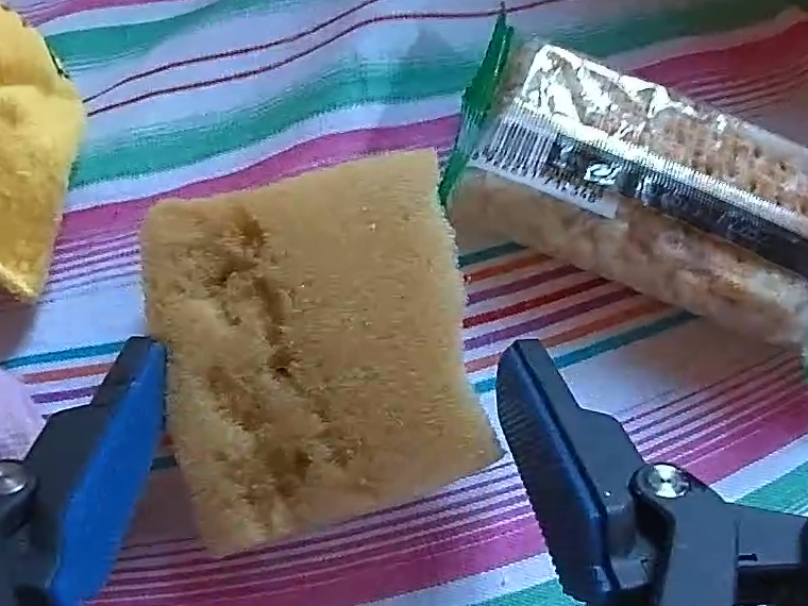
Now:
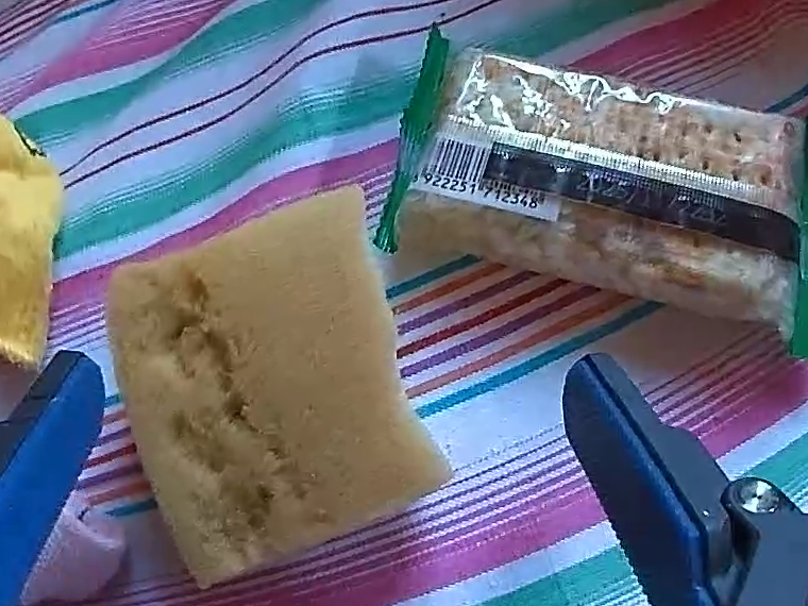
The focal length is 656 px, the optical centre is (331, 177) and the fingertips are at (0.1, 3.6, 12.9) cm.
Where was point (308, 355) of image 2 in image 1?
[368, 315]
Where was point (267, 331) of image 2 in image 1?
[326, 285]
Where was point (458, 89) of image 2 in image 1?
[523, 76]
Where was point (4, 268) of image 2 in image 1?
[18, 188]
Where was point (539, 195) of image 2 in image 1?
[598, 190]
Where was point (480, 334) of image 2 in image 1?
[517, 322]
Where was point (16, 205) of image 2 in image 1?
[38, 123]
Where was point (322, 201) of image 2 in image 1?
[391, 161]
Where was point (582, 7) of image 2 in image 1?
[637, 22]
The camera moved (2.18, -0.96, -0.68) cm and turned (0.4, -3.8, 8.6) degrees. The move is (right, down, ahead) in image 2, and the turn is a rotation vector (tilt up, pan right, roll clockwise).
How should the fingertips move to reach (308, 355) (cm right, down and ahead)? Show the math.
Same point in image 1: (368, 315)
Lens distortion: small
With the camera's turn undone = (368, 315) rotated by (-0.4, 3.8, -8.6) degrees = (433, 310)
Disparity in x = 433 - 308 = 125 px
Pixels from centre = 433 - 331 = 102 px
Depth = (focal length * move right - pixels from centre * move ahead) / disparity = (656 * 2.18 - 102 * (-0.68)) / 125 = (1430.08 - (-69.36)) / 125 = 1499.44 / 125 = 12.0 cm
Right of the camera = (x - centre x) * depth / focal length = (308 - 331) * 12.0 / 656 = -0.4 cm
Down from the camera = (y - centre y) * depth / focal length = (355 - 177) * 12.0 / 656 = 3.3 cm
Offset = (right, down, depth) - fingertips = (-0.4, 3.3, 12.0) - (0.1, 3.6, 12.9) = (-0.5, -0.3, -0.9) cm
Between the fingers? yes
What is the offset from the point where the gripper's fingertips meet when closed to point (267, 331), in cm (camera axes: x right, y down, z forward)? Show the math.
Same point in image 1: (326, 285)
Lens distortion: small
With the camera's turn undone = (326, 285) rotated by (-0.4, 3.8, -8.6) degrees = (386, 286)
Disparity in x = 386 - 267 = 119 px
Pixels from centre = 386 - 331 = 55 px
Depth = (focal length * move right - pixels from centre * move ahead) / disparity = (656 * 2.18 - 55 * (-0.68)) / 119 = (1430.08 - (-37.4)) / 119 = 1467.48 / 119 = 12.3 cm
Right of the camera = (x - centre x) * depth / focal length = (267 - 331) * 12.3 / 656 = -1.2 cm
Down from the camera = (y - centre y) * depth / focal length = (331 - 177) * 12.3 / 656 = 2.9 cm
Offset = (right, down, depth) - fingertips = (-1.2, 2.9, 12.3) - (0.1, 3.6, 12.9) = (-1.3, -0.7, -0.6) cm
Between the fingers? yes
